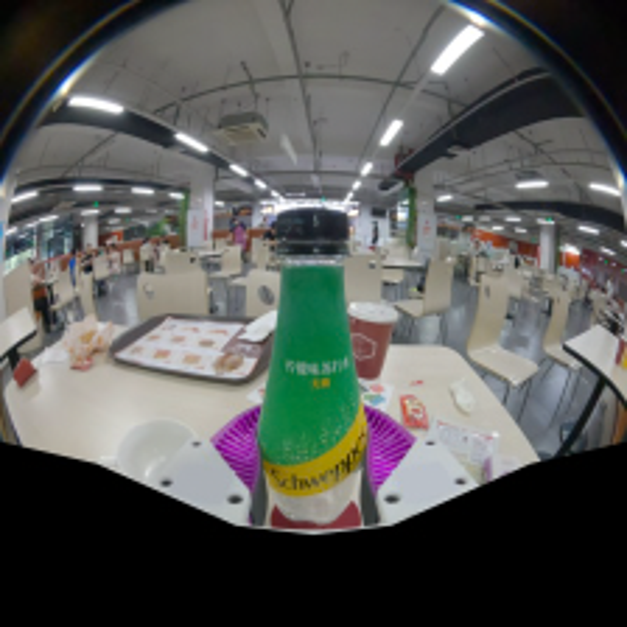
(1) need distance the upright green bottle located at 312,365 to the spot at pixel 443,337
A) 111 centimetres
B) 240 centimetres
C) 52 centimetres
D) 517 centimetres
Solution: B
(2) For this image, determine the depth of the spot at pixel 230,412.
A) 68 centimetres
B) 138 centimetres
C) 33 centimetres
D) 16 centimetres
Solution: C
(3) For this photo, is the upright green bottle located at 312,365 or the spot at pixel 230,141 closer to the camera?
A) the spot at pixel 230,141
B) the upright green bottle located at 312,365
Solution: B
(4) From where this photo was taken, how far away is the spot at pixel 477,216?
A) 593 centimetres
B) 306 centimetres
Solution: A
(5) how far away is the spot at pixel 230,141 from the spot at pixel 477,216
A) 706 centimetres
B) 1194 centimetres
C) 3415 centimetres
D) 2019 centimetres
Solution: A
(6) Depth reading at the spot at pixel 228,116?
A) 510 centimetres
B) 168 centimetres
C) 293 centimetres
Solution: C
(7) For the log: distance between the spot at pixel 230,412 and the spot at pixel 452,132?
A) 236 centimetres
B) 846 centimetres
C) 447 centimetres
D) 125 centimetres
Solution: C
